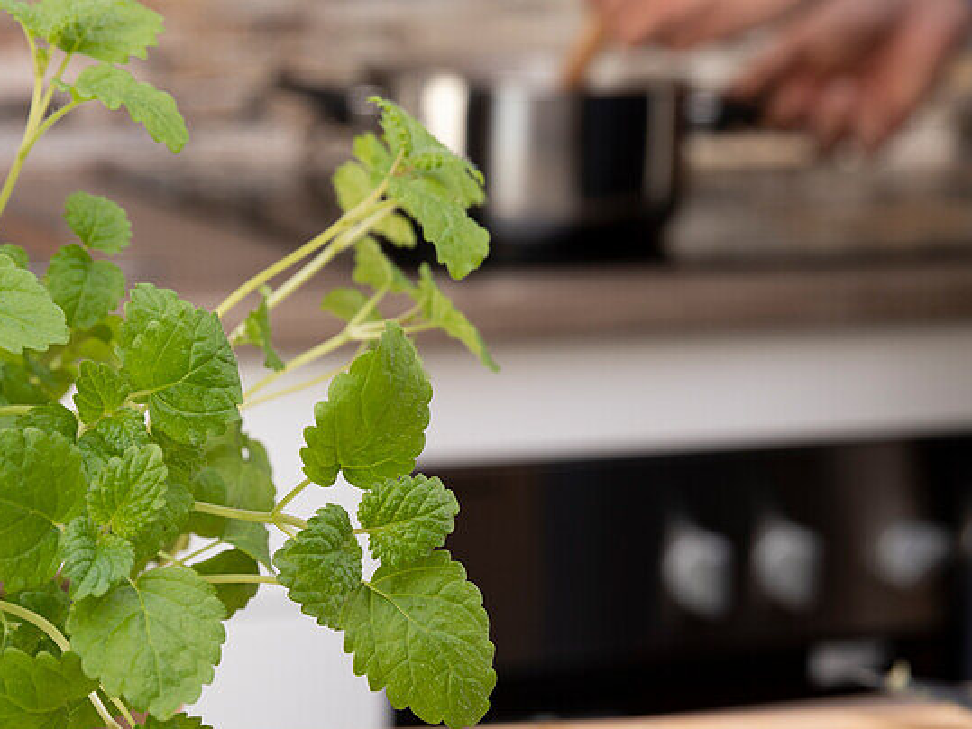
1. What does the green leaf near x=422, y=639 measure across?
4 cm
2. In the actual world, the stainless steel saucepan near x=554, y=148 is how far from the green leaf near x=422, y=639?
91 cm
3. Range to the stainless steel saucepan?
181 cm
